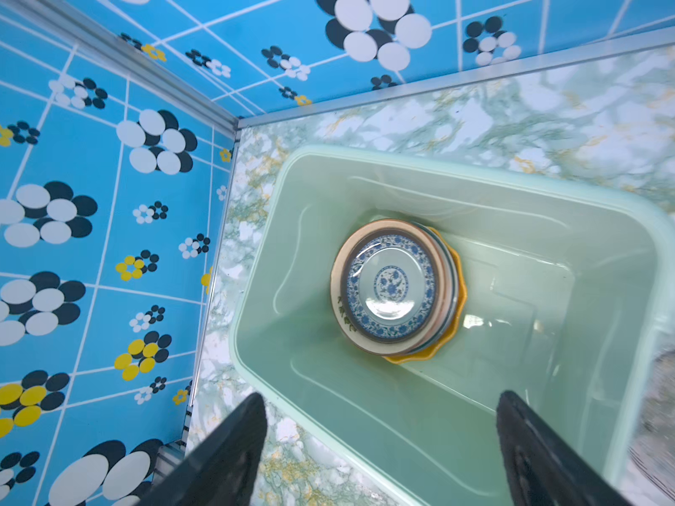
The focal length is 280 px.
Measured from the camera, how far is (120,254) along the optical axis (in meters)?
0.608

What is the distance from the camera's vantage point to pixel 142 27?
520mm

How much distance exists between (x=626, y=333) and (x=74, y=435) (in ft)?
2.676

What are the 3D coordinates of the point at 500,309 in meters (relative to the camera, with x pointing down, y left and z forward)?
(0.071, -0.220, 0.355)

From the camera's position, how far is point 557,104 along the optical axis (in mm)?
359

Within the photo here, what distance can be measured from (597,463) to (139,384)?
2.505ft

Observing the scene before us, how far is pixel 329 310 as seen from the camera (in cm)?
46.9

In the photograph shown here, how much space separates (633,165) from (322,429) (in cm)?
45.6

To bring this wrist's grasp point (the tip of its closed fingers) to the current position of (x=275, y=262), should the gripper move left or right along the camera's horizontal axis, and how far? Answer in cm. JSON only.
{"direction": "left", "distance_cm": 8.6}

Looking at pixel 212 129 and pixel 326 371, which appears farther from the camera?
pixel 212 129

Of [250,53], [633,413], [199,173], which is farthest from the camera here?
[199,173]

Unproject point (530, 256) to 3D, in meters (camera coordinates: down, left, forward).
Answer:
(0.004, -0.255, 0.342)

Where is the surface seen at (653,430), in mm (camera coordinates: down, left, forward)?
(177, -335, 262)

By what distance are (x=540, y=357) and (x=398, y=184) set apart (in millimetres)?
268

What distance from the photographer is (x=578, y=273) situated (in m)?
0.307

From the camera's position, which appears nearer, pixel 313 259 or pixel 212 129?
pixel 313 259

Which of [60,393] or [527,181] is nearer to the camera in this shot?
[527,181]

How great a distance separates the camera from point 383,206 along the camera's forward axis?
0.388 m

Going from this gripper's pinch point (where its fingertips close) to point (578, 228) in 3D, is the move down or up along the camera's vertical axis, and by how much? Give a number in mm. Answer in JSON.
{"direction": "up", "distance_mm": 68}

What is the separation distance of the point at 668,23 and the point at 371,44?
0.404m

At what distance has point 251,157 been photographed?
67.3cm

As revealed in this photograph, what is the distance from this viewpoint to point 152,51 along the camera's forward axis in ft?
1.883

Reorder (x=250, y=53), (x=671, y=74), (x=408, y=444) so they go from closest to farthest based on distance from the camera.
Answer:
(x=408, y=444), (x=671, y=74), (x=250, y=53)

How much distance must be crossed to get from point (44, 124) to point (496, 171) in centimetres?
67.6

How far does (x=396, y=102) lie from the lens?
497 millimetres

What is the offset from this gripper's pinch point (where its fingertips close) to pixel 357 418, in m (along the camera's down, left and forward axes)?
(0.106, -0.009, 0.191)

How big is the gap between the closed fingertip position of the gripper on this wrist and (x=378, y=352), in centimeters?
29.9
